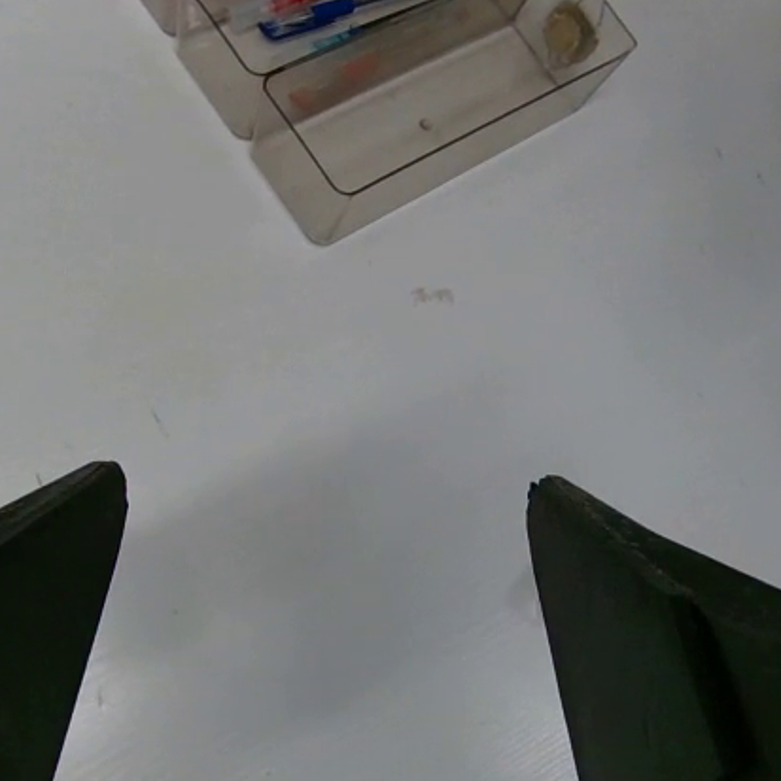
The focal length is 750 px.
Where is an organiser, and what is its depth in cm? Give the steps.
Position in the image: (382, 116)
Edge pixels: (397, 14), (477, 163)
Apparent size = √((477 − 397)² + (163 − 14)²) = 169 px
Actual size ≈ 9.5 cm
Depth = focal length × actual size / apparent size = 750 × 9.5 / 169 = 42.2 cm
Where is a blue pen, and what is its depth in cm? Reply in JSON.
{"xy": [320, 16], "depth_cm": 46.1}
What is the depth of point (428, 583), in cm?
39.7
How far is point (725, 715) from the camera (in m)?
0.071
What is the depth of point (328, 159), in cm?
44.6
